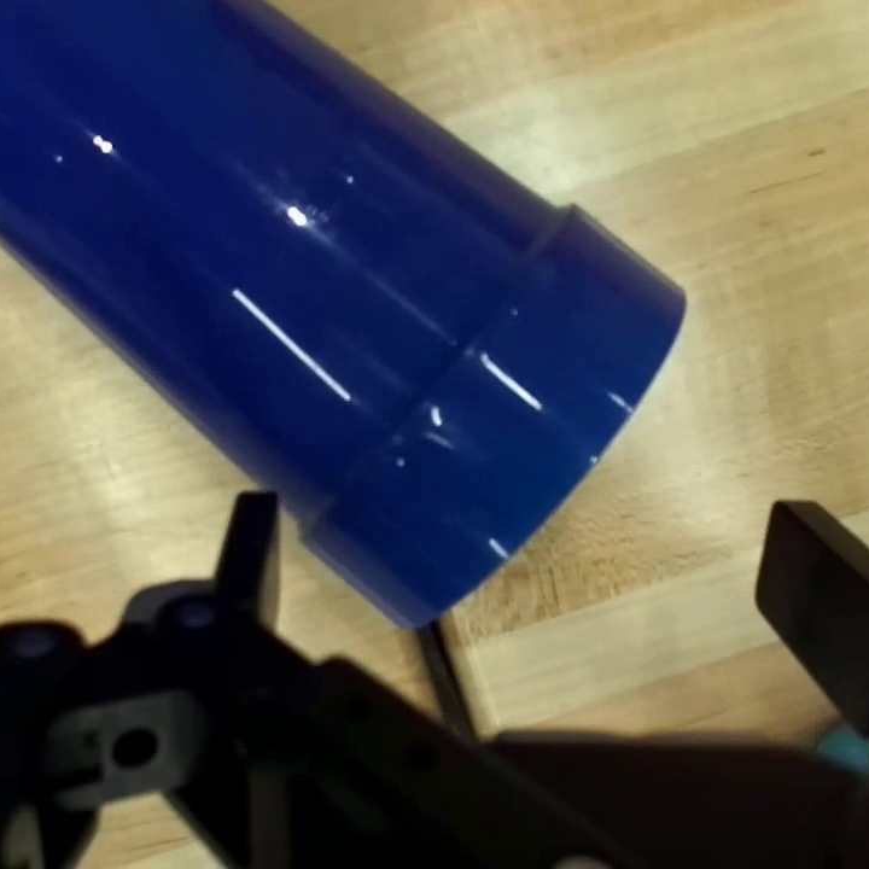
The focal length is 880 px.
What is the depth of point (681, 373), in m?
0.23
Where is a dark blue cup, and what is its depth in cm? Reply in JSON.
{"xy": [243, 266], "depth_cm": 15.2}
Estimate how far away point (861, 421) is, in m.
0.23
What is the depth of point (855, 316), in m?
0.23
